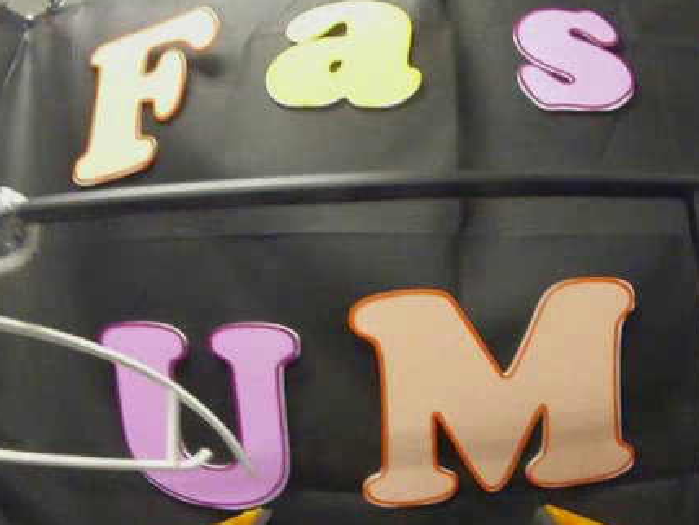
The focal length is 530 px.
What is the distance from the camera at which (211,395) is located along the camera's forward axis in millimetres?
642

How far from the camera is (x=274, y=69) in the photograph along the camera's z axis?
73.0 centimetres

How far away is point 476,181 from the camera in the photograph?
0.267 meters

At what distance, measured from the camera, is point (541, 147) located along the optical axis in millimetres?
661

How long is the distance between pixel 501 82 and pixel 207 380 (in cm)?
62.1

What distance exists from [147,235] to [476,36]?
1.928 ft

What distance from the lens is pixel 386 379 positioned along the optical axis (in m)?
0.596

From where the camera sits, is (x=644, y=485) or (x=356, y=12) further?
(x=356, y=12)

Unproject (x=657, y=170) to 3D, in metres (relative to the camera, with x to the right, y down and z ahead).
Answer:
(0.428, -0.152, 0.629)

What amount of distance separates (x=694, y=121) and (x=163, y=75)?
82.3 cm

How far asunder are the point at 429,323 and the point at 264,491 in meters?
0.329

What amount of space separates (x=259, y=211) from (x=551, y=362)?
423mm

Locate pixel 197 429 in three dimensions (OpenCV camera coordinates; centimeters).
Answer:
(-20.8, 25.0, 64.5)

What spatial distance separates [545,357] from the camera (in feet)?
1.883

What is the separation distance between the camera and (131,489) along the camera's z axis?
0.642m

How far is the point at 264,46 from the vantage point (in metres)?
0.742

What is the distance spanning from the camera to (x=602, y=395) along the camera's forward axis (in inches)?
21.95

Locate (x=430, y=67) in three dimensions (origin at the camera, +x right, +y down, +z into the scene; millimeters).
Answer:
(112, -321, 699)

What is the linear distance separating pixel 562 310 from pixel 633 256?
0.128 metres
